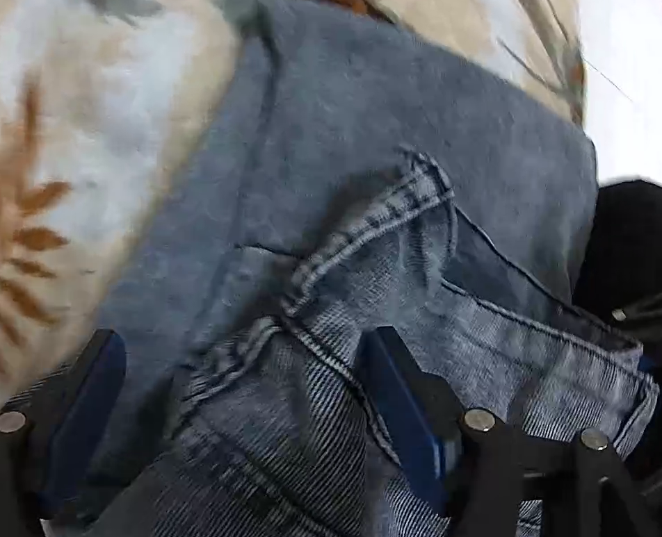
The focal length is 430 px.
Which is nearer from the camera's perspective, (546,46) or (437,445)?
(437,445)

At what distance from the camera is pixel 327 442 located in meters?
0.11

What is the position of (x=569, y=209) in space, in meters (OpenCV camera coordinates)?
(0.126, -0.026, 0.196)

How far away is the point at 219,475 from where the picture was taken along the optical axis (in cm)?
11.0

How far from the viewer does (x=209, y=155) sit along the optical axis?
0.14 metres

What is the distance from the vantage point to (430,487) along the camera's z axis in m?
0.07

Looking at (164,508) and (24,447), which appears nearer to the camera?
(24,447)

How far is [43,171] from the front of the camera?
0.15 meters

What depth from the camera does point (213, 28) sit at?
165 millimetres

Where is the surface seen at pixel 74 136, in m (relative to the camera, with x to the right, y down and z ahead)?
(-0.106, -0.055, 0.149)

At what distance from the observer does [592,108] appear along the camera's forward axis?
0.883 ft

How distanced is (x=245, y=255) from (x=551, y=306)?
0.464 ft

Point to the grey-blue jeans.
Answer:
[377,198]

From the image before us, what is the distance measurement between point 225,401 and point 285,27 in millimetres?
141

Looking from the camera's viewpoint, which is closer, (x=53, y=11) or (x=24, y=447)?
(x=24, y=447)

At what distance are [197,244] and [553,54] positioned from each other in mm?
247

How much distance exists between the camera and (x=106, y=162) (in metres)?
0.15

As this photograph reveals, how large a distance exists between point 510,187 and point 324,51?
102mm
